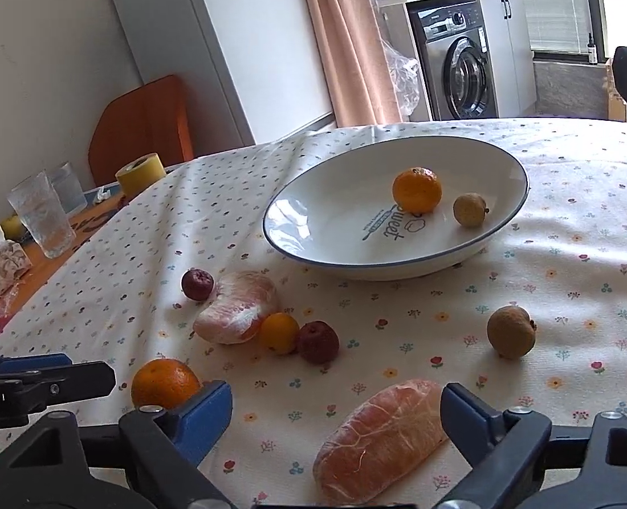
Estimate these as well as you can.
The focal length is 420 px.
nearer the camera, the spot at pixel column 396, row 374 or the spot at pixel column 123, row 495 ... The spot at pixel column 123, row 495.
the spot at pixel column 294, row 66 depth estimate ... 1.197 m.
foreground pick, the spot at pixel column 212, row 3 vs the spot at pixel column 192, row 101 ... The spot at pixel column 212, row 3.
